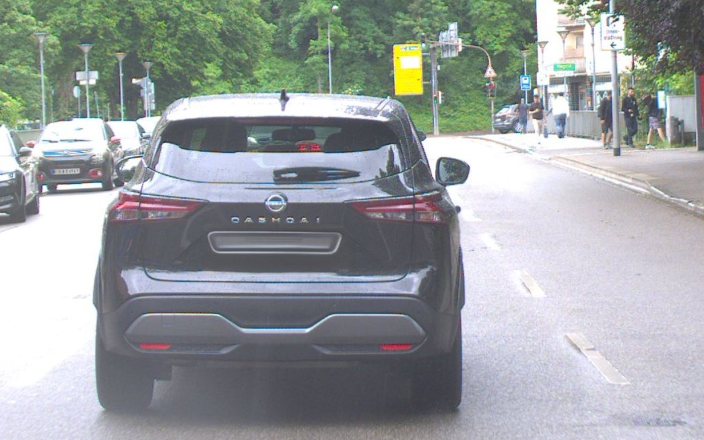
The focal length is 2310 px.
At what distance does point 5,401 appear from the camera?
1230cm

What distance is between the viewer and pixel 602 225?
97.3 feet

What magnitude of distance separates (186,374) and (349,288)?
888 mm

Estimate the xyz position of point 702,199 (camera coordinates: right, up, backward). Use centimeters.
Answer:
(528, 30, -3462)

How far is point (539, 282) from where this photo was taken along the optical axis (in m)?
20.3

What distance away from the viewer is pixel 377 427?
11.0 m

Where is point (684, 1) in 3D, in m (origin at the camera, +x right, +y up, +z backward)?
(5.92, 3.88, -40.93)

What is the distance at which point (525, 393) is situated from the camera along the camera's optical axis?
12543 mm

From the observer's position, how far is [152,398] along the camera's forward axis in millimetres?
10901

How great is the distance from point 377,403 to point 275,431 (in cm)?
52

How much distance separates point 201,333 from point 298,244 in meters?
0.59

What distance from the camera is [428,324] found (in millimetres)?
10601

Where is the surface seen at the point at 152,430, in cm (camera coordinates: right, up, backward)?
(-94, -99, -1102)

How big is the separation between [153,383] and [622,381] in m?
3.27

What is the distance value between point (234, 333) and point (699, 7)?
31112 mm

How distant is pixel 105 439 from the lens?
10648 millimetres

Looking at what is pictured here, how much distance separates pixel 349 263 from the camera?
10.5 meters

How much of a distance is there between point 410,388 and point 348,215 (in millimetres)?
949
